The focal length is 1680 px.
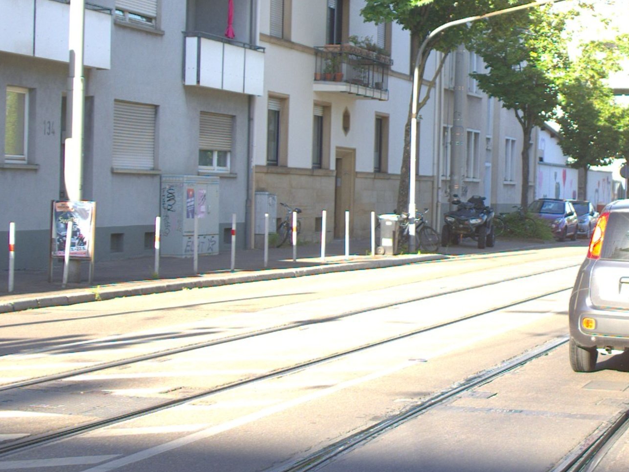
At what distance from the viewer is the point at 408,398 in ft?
40.8

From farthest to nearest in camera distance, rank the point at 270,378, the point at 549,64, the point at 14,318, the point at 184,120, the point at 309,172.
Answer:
the point at 549,64, the point at 309,172, the point at 184,120, the point at 14,318, the point at 270,378

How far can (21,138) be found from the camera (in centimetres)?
2797

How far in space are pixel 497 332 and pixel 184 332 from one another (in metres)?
3.43

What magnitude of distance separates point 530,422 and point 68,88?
1946 centimetres

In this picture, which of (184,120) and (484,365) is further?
(184,120)

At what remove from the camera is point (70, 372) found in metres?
13.6

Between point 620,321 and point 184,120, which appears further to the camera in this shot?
point 184,120

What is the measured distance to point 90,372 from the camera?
45.0 feet

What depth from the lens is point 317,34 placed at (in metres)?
42.1

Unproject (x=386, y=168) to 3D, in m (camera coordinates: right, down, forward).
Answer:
(2.06, -1.93, 48.51)

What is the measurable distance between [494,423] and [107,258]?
15.2 meters

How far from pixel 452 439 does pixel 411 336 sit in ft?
24.9

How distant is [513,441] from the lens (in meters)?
10.5

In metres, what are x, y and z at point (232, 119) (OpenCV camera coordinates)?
(-1.81, -2.56, 37.15)

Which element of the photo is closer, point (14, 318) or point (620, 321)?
point (620, 321)

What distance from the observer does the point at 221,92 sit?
36.2 m

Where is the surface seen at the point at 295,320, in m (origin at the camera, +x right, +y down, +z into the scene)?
(-0.22, 0.97, 19.32)

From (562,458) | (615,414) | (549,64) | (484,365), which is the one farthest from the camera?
(549,64)

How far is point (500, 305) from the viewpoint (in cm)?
2297

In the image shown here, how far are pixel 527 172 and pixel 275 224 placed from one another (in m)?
30.9

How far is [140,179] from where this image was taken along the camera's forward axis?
106 ft

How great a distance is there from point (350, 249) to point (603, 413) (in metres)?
27.4
